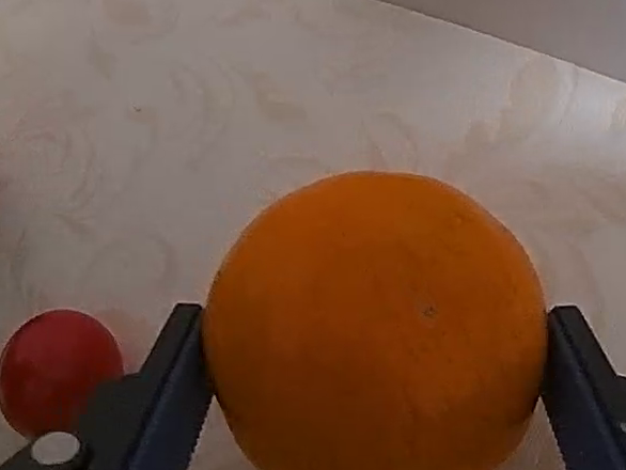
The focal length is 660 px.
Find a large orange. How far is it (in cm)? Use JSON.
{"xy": [372, 317], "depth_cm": 9.6}
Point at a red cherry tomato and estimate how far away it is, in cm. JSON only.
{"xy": [58, 356], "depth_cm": 12.5}
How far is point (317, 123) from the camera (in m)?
0.173
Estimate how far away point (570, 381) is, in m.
0.096
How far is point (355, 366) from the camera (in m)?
0.094
